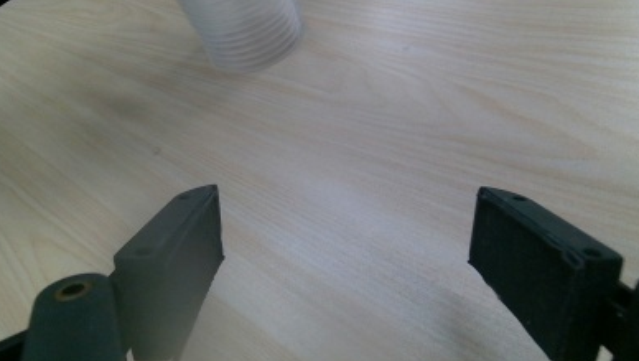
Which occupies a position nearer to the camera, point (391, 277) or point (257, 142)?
point (391, 277)

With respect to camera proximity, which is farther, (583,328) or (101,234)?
(101,234)

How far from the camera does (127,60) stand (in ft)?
0.931

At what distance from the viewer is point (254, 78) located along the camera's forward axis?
0.232m

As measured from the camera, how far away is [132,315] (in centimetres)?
6.5

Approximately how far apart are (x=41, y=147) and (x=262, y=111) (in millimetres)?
164

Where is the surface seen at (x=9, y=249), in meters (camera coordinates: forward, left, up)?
(0.197, 0.175, -0.039)

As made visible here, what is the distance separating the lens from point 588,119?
16.1 cm

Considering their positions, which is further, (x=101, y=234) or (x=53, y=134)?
(x=53, y=134)

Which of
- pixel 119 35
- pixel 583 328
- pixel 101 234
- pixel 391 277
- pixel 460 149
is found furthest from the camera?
pixel 119 35

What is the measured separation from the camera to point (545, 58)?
18.6cm

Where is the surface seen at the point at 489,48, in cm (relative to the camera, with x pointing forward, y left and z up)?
(19.9, -9.4, 7.3)

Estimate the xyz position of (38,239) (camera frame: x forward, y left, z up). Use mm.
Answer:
(196, 157, -33)

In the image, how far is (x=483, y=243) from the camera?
0.095 m

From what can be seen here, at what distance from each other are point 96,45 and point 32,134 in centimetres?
10.2

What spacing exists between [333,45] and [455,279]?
0.163 meters

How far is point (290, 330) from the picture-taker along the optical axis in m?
0.139

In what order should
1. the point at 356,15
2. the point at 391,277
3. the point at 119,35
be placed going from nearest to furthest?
the point at 391,277, the point at 356,15, the point at 119,35

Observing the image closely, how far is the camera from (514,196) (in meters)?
0.090

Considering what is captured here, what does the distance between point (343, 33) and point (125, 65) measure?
174mm

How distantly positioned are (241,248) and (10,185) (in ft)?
0.591

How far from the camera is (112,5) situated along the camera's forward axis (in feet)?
1.148

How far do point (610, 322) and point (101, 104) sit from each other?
297 mm
